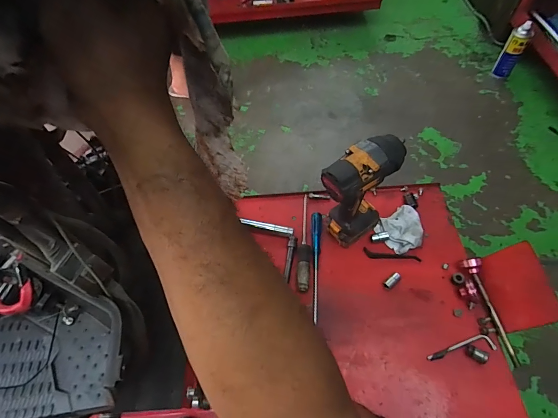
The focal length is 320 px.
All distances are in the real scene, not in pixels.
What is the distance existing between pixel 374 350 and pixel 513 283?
1.091 feet

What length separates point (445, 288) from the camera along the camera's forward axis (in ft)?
2.266

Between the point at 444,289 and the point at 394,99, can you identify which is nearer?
the point at 444,289

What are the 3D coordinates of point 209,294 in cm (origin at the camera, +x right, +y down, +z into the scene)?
(-4.1, 5.1, 19.2)

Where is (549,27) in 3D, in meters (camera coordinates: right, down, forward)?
(0.964, -0.645, 1.150)

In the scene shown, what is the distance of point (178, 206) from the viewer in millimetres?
187

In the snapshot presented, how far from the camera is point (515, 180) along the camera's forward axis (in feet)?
3.255

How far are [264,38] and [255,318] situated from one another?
1561mm

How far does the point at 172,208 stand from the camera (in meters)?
0.187

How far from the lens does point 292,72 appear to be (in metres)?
1.365

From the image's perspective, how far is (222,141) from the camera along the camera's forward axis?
0.941ft

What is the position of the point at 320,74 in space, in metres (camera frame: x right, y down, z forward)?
(0.174, -0.559, 1.345)

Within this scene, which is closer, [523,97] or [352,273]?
[352,273]

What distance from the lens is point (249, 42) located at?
58.32 inches

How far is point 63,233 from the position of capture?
0.992ft

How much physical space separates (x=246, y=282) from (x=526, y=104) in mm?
1397

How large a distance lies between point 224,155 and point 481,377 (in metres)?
0.629

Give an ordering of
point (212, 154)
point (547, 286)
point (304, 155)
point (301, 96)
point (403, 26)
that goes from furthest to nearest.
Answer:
1. point (403, 26)
2. point (301, 96)
3. point (304, 155)
4. point (547, 286)
5. point (212, 154)

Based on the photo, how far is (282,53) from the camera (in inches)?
56.89

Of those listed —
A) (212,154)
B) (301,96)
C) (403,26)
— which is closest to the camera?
(212,154)

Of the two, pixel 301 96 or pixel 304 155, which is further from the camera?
pixel 301 96

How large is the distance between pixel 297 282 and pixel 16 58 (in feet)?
2.039

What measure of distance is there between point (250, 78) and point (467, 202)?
3.056 ft
